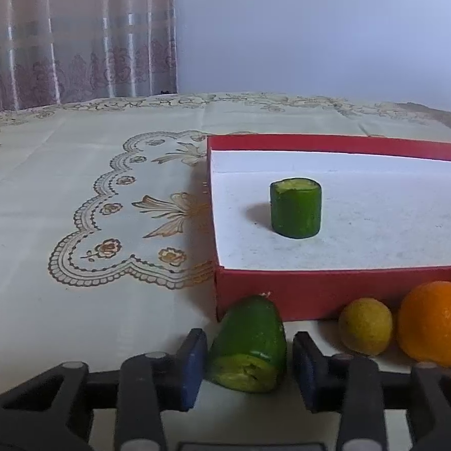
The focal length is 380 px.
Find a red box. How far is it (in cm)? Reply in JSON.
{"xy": [364, 290], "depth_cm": 17.0}
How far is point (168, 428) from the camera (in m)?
0.131
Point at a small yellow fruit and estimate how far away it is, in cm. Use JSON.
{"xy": [365, 326], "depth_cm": 15.7}
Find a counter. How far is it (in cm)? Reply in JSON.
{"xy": [9, 257], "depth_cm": 21.5}
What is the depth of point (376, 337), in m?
0.156
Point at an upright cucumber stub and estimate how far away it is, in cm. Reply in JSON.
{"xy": [296, 209], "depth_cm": 22.9}
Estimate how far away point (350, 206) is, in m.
0.279
